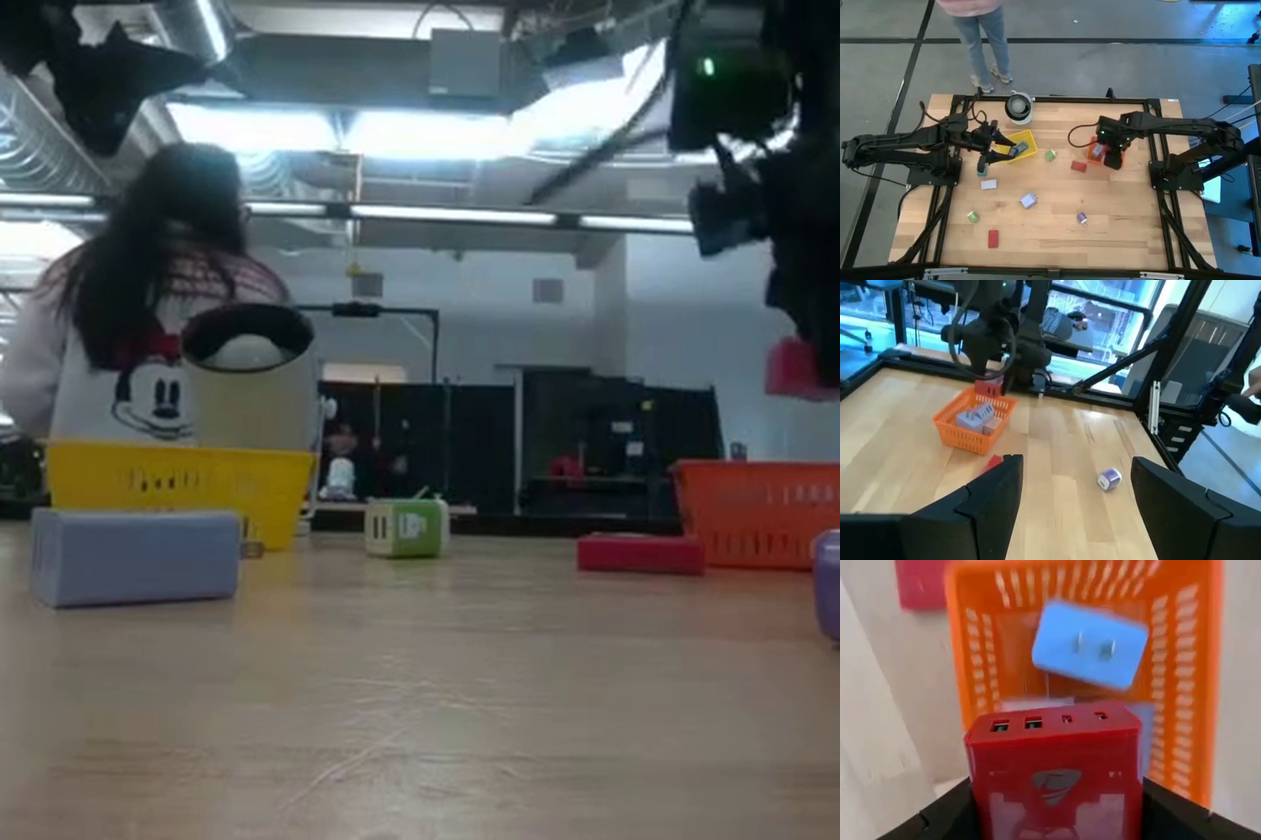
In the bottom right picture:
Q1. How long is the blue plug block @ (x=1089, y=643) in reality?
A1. 1.8 inches or so.

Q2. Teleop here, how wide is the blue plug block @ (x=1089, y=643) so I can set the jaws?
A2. I'd say 1.1 inches.

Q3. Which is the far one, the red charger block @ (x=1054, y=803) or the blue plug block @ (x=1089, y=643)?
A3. The blue plug block.

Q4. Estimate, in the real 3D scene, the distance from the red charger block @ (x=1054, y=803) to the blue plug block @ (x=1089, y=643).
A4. Just about 3.1 inches.

